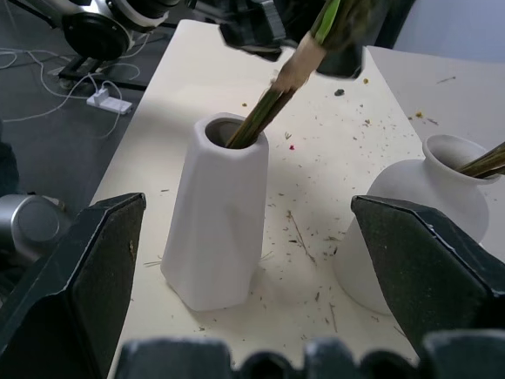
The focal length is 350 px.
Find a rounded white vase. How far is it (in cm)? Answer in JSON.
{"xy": [212, 256], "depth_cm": 21.4}
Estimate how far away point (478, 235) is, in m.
0.210
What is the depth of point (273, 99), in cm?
16.1
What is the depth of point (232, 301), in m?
0.245
